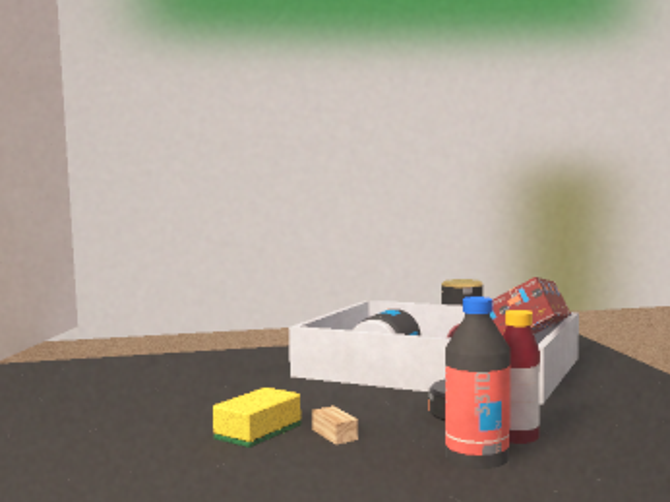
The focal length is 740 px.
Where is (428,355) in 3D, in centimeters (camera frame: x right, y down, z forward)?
(12.9, 14.6, 99.7)

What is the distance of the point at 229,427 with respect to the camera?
0.834 meters

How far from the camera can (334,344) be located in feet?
3.500

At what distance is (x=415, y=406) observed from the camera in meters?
0.942

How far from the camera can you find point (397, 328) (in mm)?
1080

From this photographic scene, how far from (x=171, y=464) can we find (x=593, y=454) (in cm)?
44.3

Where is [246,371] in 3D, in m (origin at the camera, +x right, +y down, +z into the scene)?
(-0.133, 0.188, 1.150)

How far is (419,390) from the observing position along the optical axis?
3.310 ft

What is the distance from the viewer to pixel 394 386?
3.369 ft

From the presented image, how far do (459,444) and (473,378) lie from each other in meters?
0.072

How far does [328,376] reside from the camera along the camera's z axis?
3.532ft

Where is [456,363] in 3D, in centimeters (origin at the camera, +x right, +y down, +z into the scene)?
(12.2, 11.5, 73.0)

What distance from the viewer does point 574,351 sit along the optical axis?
3.672 ft

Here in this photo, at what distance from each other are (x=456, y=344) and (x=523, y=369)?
0.337 ft

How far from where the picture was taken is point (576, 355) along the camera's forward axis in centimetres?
113.6
